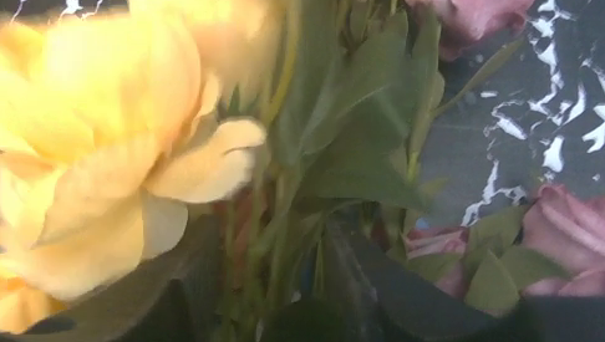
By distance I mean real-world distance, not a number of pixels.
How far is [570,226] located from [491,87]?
104mm

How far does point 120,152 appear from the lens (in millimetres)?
104

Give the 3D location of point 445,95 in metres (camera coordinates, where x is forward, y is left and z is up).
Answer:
(0.231, -0.060, 0.032)

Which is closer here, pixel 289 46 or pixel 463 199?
pixel 289 46

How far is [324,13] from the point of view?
0.138 meters

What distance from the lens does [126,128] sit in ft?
0.345

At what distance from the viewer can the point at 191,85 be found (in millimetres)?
111

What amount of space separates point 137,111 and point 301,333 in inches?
2.67

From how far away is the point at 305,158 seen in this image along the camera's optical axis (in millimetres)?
135

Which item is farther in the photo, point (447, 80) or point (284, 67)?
point (447, 80)

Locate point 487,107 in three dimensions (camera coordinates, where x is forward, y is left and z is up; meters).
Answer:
(0.229, -0.077, 0.027)

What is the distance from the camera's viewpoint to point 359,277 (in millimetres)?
98

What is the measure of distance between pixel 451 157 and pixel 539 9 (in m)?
0.079

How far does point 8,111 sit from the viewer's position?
0.101 meters

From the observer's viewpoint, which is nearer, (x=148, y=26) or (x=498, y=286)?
(x=148, y=26)

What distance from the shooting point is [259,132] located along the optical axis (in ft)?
0.392

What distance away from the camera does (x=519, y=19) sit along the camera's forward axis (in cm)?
19.5

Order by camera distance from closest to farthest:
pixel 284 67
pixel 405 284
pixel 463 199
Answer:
pixel 405 284 → pixel 284 67 → pixel 463 199

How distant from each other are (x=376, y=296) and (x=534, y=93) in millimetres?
173

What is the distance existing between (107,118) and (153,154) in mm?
11

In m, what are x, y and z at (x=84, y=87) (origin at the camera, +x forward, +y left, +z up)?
(0.104, 0.043, 0.017)

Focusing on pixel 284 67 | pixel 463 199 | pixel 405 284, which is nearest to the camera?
pixel 405 284
